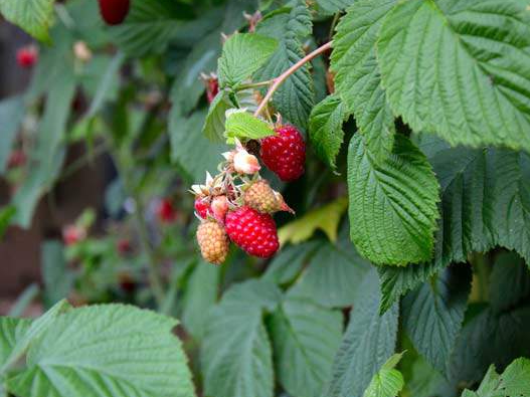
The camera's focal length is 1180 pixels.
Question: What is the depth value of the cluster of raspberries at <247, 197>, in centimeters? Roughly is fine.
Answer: 46 centimeters

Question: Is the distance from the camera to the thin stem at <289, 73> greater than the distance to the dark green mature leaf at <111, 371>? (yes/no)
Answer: yes

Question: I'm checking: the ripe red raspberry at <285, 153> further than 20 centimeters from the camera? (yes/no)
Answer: yes

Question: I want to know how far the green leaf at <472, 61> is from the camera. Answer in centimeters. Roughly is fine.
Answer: 41 centimeters

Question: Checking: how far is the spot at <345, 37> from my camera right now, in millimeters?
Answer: 438 millimeters

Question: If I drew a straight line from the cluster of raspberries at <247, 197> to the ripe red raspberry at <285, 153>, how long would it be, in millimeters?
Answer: 24 millimeters

